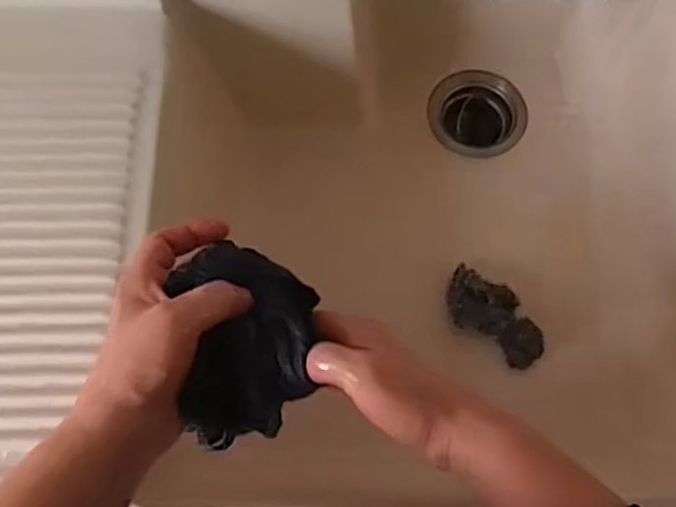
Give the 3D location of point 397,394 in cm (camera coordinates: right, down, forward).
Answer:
(3.3, 7.4, 36.0)

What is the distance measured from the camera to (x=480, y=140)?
0.783 metres

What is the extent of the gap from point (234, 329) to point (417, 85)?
0.457 metres

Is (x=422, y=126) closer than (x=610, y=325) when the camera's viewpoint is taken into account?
No

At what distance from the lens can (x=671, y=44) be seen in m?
0.580

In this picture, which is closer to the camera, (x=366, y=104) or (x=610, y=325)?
(x=610, y=325)

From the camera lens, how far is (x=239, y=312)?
0.397 m

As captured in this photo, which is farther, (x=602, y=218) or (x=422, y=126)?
(x=422, y=126)

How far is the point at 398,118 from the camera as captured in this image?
0.757 meters

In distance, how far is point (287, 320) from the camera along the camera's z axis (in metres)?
0.392

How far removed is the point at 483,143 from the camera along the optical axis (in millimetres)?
781

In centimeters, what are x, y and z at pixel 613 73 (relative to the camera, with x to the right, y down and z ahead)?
(27.0, -17.4, 66.4)

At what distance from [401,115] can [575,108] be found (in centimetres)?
18.7

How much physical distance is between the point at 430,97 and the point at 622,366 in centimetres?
35.2

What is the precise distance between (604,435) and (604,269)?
162 mm

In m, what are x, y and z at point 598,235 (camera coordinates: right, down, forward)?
(0.265, -0.018, 0.684)

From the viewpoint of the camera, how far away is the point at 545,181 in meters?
0.710

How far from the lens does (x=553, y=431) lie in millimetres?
637

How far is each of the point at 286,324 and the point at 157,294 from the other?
72 mm

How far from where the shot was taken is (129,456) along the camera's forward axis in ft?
1.152

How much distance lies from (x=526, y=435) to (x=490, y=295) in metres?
0.317
